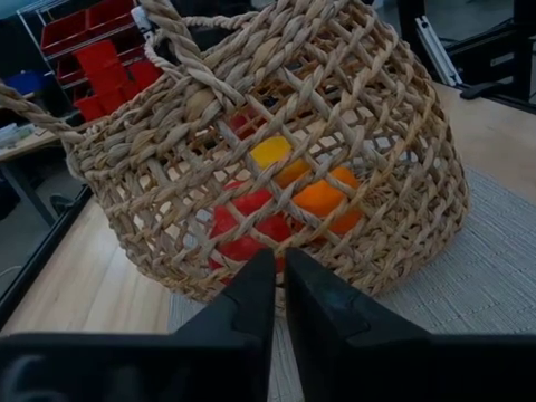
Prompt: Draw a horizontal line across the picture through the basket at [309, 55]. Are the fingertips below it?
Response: Yes.

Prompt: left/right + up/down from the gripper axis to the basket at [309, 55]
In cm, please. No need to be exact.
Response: 2 cm right, 6 cm up.

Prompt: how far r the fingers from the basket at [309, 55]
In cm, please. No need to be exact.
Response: 11 cm.

